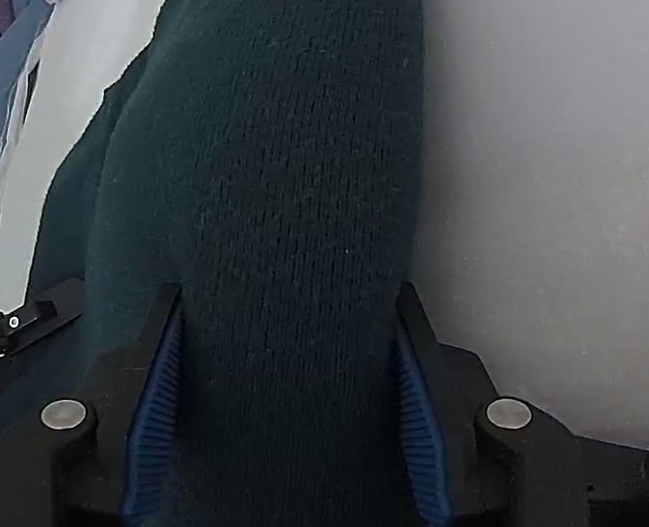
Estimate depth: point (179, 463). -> ~12.0 centimetres
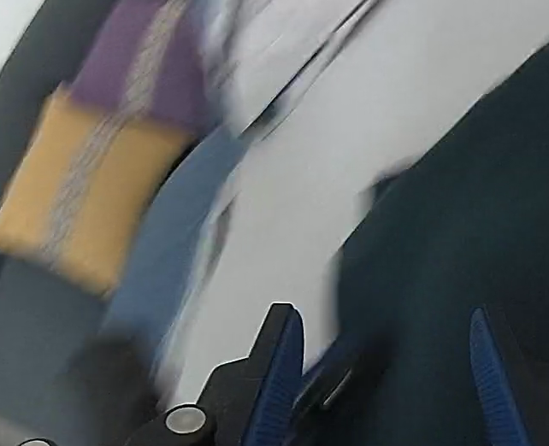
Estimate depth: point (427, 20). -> ~40.8 centimetres
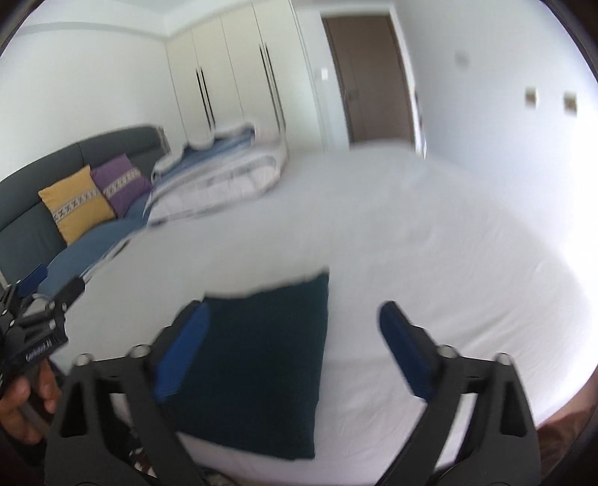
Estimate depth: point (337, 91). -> ~223.1 centimetres
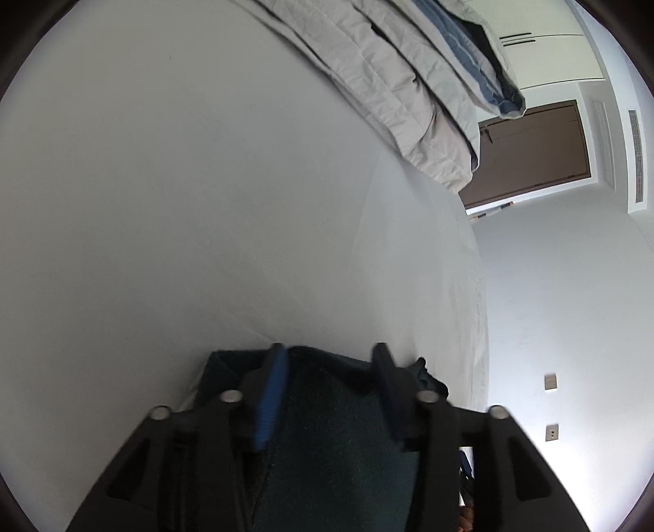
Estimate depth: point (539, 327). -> ~115.2 centimetres
